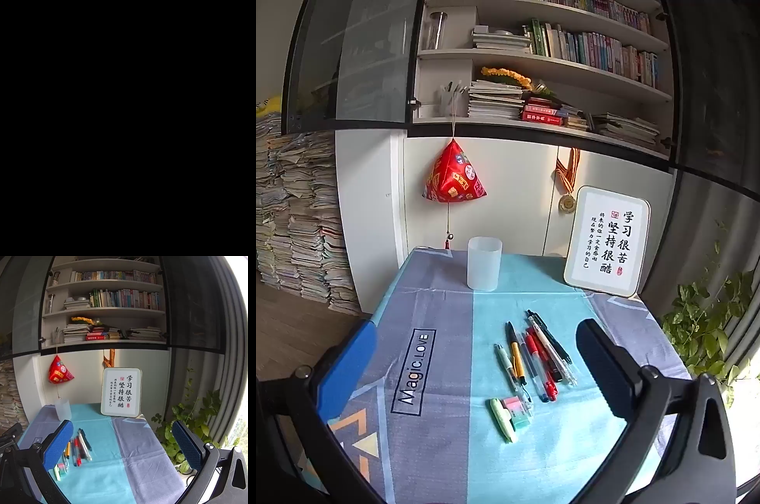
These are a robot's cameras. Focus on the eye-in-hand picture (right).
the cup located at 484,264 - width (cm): 6.8
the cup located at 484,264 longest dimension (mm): 117
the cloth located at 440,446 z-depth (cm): 20.6
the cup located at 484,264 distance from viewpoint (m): 0.467
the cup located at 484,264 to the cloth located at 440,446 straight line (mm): 335
